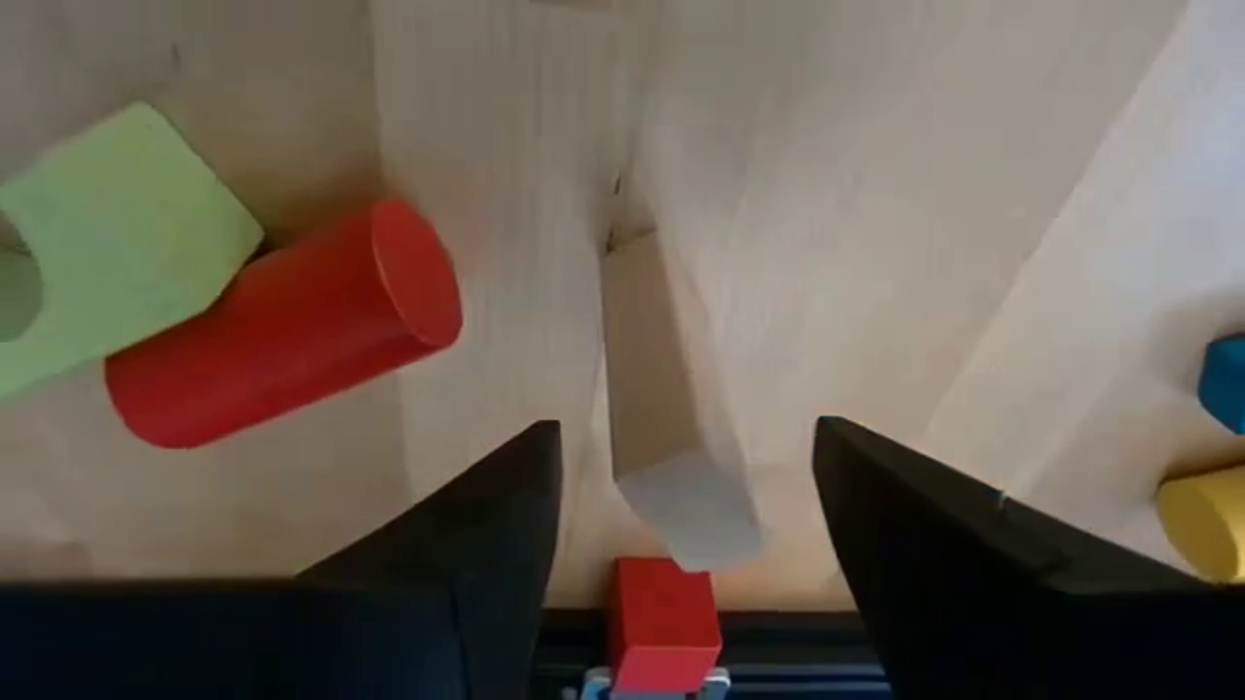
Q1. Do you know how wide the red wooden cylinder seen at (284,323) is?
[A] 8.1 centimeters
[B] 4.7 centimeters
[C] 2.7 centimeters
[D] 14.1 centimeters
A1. [C]

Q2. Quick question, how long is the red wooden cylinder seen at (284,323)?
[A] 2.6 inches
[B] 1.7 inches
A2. [A]

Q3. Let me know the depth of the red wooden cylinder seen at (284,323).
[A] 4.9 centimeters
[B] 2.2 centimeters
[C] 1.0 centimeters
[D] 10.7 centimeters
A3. [D]

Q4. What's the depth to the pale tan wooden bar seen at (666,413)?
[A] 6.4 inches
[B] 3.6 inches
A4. [B]

